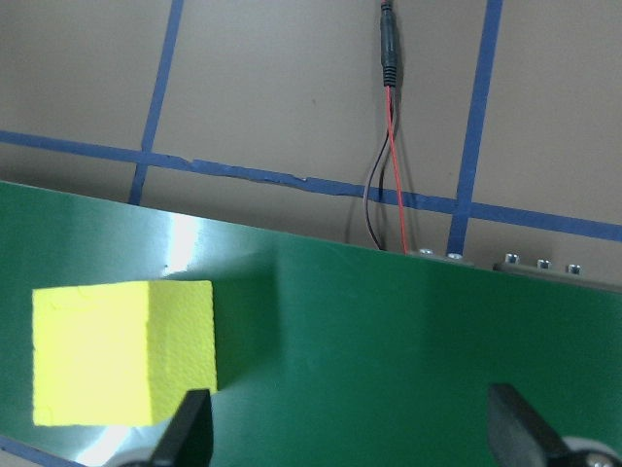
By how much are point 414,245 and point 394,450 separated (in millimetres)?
126

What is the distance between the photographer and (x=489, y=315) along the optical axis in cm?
21.5

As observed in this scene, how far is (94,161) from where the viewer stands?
0.356 meters

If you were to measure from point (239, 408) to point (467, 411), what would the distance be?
0.379ft

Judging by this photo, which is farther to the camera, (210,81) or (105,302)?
(210,81)

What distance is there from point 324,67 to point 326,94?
2.0 centimetres

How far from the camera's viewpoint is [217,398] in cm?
24.1

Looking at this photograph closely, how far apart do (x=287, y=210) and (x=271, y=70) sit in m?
0.105

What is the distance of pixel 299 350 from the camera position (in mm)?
234

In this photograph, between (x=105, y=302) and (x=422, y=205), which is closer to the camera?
(x=105, y=302)

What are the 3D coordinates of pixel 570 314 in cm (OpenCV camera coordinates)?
(11.8, 3.8, 20.8)

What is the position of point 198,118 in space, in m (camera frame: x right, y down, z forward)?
(-0.088, -0.086, 0.339)

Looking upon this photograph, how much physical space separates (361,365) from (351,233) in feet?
0.335

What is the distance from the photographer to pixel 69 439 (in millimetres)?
256

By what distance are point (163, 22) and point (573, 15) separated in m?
0.295

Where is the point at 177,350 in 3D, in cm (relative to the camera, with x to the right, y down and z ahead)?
(-6.6, 5.6, 21.5)

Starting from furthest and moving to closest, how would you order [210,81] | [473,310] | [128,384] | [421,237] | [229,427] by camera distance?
1. [210,81]
2. [421,237]
3. [229,427]
4. [473,310]
5. [128,384]

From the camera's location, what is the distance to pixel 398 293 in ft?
0.740

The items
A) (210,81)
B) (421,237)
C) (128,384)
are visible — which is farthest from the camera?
(210,81)

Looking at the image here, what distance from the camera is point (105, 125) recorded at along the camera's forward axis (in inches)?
14.08

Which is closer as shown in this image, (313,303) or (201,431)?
(201,431)

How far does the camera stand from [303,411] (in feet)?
0.756

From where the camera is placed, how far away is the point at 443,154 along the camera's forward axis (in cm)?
29.6
